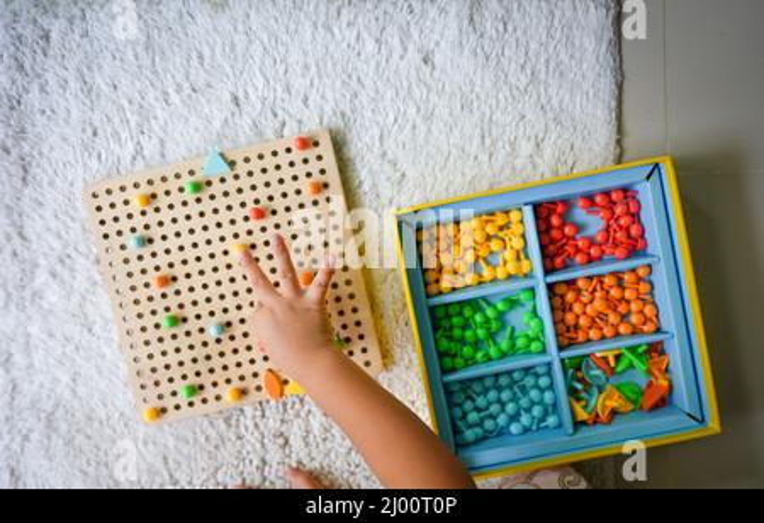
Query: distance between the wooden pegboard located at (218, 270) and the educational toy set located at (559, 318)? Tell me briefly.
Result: Estimated: 30.8 cm.
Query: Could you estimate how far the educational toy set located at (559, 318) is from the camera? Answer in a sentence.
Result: The depth is 60.2 cm.
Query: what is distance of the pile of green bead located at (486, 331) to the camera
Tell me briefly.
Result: About 60.7 cm from the camera.
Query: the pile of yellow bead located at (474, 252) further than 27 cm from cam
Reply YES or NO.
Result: YES
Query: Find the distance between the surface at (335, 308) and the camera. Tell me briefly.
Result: Looks like 61.6 cm.
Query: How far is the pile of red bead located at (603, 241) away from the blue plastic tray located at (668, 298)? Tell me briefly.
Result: roughly 7.1 cm
